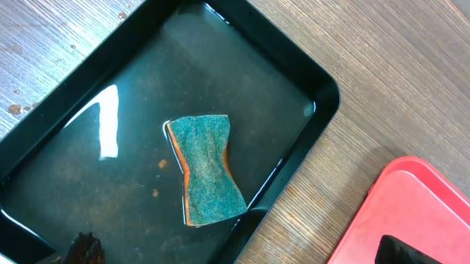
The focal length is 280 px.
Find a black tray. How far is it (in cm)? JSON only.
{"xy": [45, 195], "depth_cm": 21.8}
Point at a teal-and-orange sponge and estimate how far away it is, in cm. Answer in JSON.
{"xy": [208, 170], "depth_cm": 22.6}
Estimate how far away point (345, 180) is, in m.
0.29
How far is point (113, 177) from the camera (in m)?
0.23
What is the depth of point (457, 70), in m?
0.36
